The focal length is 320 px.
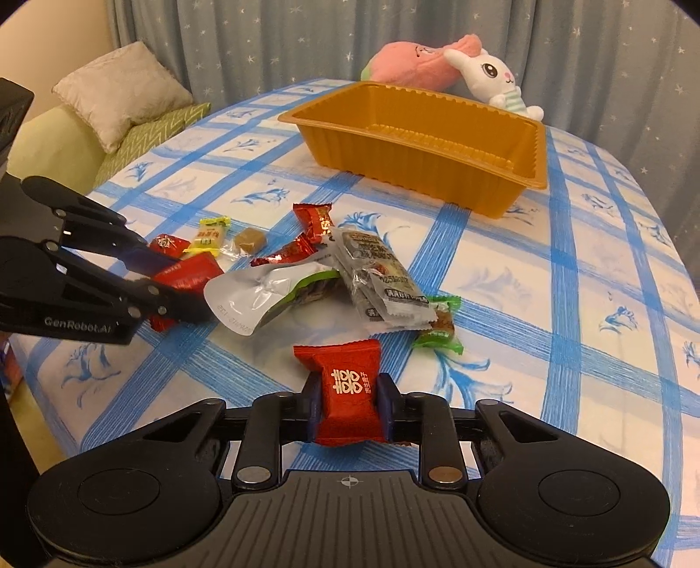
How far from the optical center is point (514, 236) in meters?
0.27

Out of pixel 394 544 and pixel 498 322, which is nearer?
pixel 394 544

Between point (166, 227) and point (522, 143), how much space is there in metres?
0.43

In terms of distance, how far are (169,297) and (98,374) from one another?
87mm

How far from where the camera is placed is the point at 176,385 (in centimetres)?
17.2

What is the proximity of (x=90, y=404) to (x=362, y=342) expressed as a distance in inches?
7.14

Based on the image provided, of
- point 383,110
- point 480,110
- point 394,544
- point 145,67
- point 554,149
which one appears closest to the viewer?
point 394,544

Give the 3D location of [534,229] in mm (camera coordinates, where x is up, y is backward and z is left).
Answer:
(73, -283, -185)

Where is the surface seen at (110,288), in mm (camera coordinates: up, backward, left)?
(7, -120, 108)

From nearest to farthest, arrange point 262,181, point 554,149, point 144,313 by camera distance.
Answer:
point 144,313 → point 262,181 → point 554,149

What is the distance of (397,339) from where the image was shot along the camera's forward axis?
7.83 inches

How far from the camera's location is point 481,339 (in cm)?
19.8

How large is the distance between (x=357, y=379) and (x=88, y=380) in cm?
18.7

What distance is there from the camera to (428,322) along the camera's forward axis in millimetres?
183

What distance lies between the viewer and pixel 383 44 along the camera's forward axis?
25.33 inches

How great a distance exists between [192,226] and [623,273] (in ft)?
1.41

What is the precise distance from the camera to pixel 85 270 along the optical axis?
0.11 meters

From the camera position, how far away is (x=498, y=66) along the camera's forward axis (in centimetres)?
39.8

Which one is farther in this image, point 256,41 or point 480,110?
point 256,41

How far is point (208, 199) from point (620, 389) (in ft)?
1.33

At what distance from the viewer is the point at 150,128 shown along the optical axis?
76.3 cm

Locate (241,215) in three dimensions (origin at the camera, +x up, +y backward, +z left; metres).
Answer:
(0.082, -0.287, 0.100)
